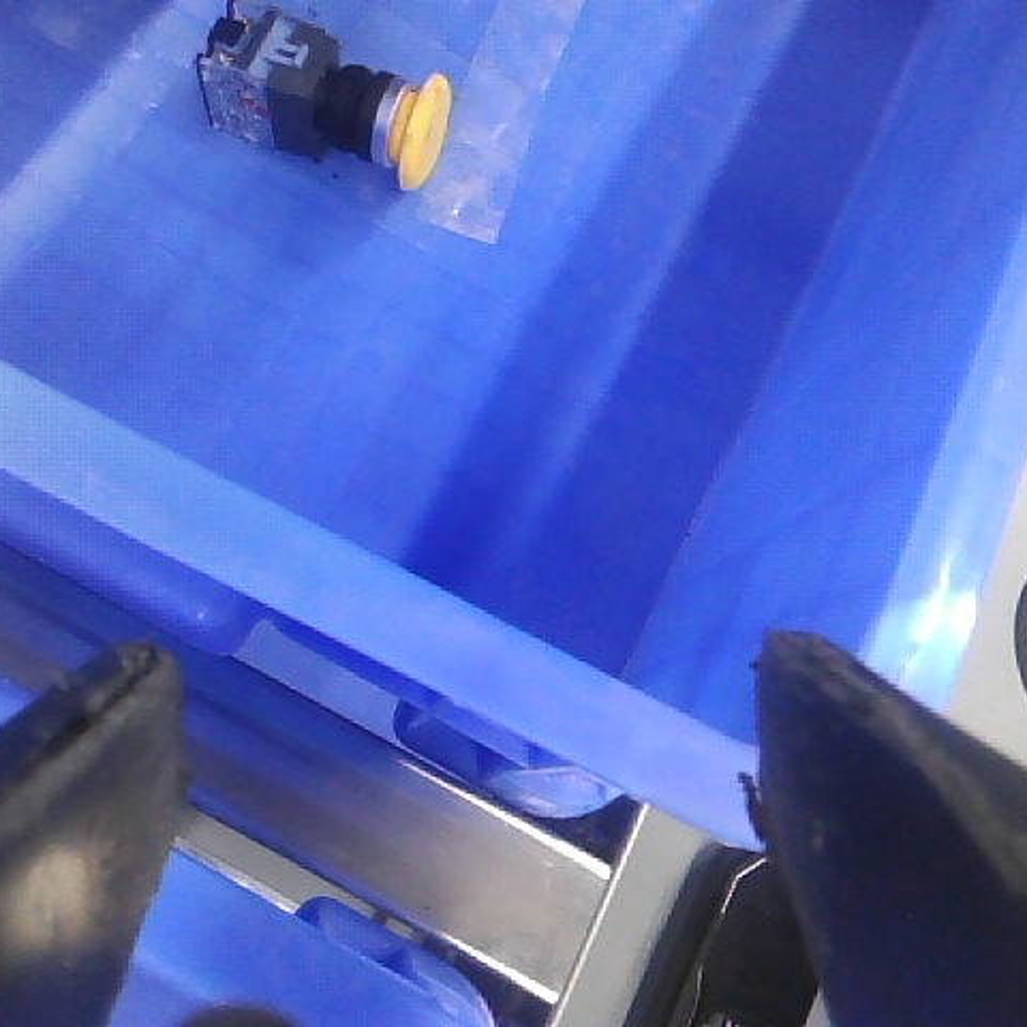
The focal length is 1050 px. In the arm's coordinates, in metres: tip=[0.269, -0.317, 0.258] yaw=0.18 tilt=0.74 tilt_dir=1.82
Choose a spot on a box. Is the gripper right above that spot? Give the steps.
Box: at (411, 621)
Going straight down, the gripper lands at: (470, 839)
Gap right in the image ≈ -0.008 m
Gap up in the image ≈ 0.027 m
Image right, in the arm's axes = (cos(yaw), sin(yaw)) = (cos(0.18), sin(0.18)) = (0.984, 0.179)
Image up, in the arm's axes = (-sin(yaw), cos(yaw)) = (-0.179, 0.984)
Move = gap right × image right + gap up × image up = -0.008 × (0.984, 0.179) + 0.027 × (-0.179, 0.984) = (-0.013, 0.025) m
Goal = tip + move = (0.269, -0.317) + (-0.013, 0.025) = (0.256, -0.292) m
Length of the move = √((-0.013)² + 0.025²) = 0.028 m
Lined up (within 0.02 m)? 0.028 ≥ 0.02, so no
